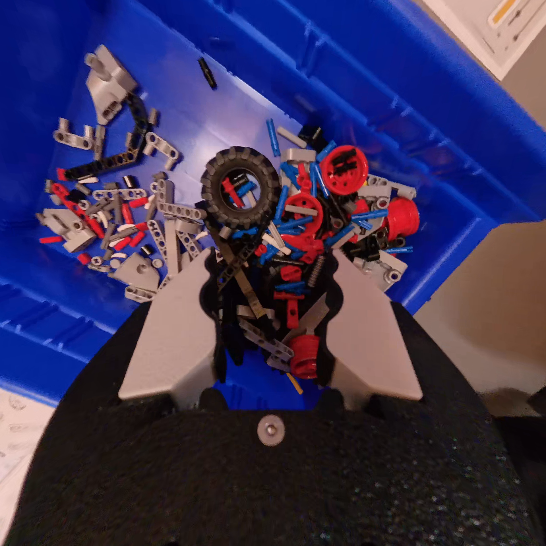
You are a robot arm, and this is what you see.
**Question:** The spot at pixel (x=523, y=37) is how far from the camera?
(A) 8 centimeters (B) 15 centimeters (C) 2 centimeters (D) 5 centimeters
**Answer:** B

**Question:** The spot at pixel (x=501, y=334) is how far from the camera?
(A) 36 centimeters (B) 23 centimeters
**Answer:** B

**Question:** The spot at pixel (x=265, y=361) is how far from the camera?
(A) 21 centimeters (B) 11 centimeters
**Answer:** A

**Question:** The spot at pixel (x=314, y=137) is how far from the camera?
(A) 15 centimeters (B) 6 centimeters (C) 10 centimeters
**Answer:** A

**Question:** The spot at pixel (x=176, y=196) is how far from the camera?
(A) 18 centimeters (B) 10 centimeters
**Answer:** A

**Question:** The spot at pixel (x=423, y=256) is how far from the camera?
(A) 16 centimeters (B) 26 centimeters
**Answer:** A

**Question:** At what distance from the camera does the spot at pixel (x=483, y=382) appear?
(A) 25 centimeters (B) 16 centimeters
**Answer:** A

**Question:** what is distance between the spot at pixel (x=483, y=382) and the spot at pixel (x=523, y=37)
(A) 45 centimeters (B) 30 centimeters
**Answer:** B

